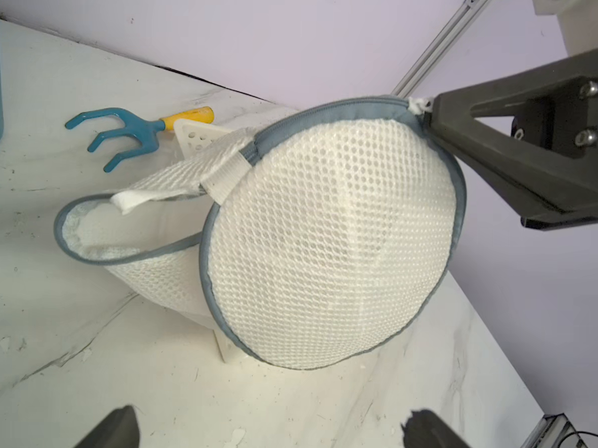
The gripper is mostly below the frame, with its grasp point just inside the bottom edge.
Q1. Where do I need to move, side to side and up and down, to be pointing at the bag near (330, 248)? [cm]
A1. right 2.7 centimetres, then up 0.5 centimetres

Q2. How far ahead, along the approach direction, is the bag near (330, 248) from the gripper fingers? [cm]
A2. 9.0 centimetres

